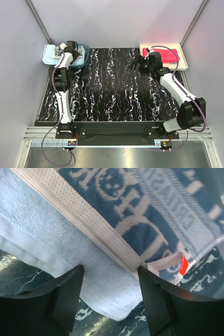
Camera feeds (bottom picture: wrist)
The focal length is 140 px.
Query: The spot at pixel 207,289 or the light blue towel seen at 52,238: which one is nearer the camera? Use a full sentence.
Result: In the depth comparison of the spot at pixel 207,289 and the light blue towel seen at 52,238, the closer one is the light blue towel seen at 52,238.
Query: Estimate how far from the lens the patterned blue towel seen at 146,214 is. Use a full sentence.
Result: Along the camera's viewing axis, the patterned blue towel seen at 146,214 is 135 mm out.
Query: is the spot at pixel 131,188 closer than 60 mm to the camera
Result: No
Query: If I'm looking through this camera, how far away is the spot at pixel 131,214? Use a full sentence.
Result: The distance from the camera to the spot at pixel 131,214 is 132 mm.
Query: Does the camera see the spot at pixel 99,254 at a greater distance than the spot at pixel 26,264?
Result: No
Query: Tell me the distance from the viewpoint to the spot at pixel 63,248. Use a full sentence.
Result: From the lens, the spot at pixel 63,248 is about 135 mm away.
Query: What's the distance to the spot at pixel 26,296 from the camera position? Use a full sentence.
Result: The depth of the spot at pixel 26,296 is 62 mm.
